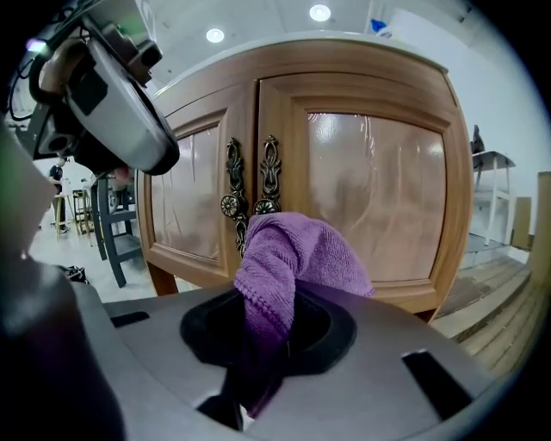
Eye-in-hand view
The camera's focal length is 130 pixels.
What is the distance between the surface at <268, 139> and the surface at <245, 287>, measured point to point? (Unit: cm) Roughly is fine. Spell it out.
thirteen centimetres
Find any ornate metal handles and give the pixel. Don't guess: give "N/A" if it isn't shown.
<235, 166>
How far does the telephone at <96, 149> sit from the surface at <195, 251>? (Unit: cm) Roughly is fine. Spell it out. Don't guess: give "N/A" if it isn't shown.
N/A
How far is the purple cloth at <293, 254> from where the picture was taken? (Unit: cm) Roughly is fine. Spell it out. Don't guess: give "N/A" if it isn't shown.
nine centimetres
